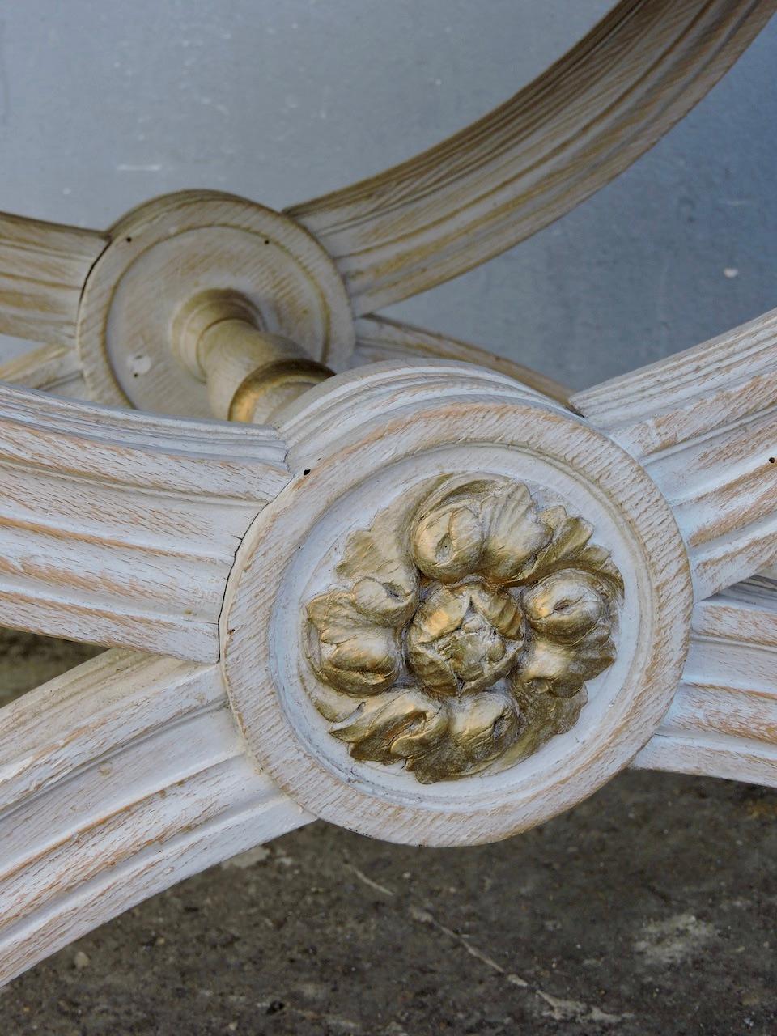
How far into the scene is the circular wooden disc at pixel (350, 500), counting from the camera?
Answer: 39.8 centimeters
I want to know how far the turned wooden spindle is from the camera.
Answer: 65.2 centimeters
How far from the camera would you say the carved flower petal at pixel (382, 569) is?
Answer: 40.4 centimeters
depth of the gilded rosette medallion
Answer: 40.9 centimeters
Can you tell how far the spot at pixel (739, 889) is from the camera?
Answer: 59.6 centimeters
